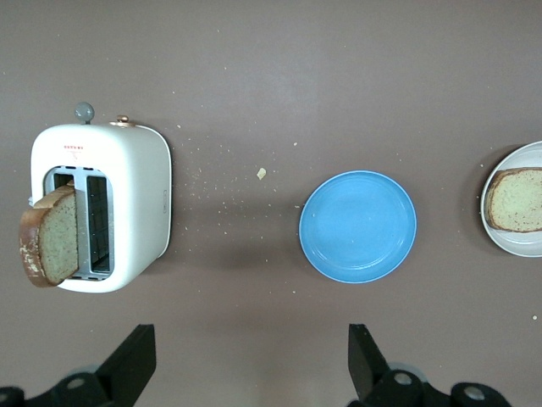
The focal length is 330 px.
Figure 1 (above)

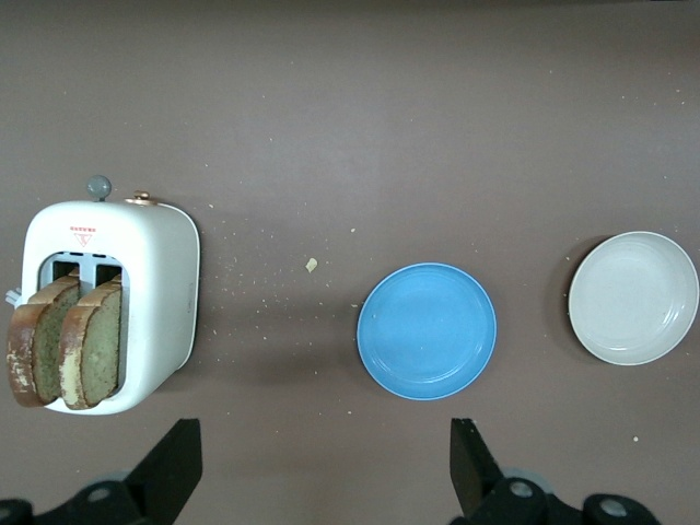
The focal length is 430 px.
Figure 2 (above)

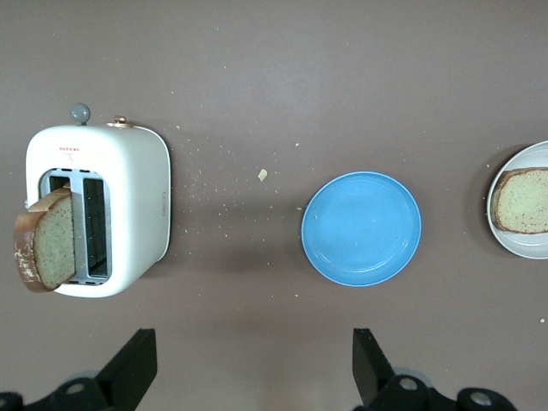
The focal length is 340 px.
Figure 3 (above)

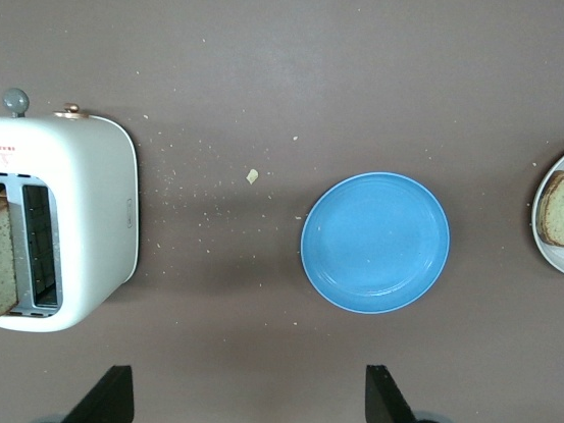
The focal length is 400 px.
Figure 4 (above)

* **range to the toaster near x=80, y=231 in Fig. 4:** 38.8 cm
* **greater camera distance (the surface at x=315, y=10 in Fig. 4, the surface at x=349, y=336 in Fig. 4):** The surface at x=349, y=336 in Fig. 4
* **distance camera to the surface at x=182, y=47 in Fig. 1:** 52.0 cm
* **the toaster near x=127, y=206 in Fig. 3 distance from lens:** 41.6 cm
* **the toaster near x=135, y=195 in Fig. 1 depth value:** 42.5 cm
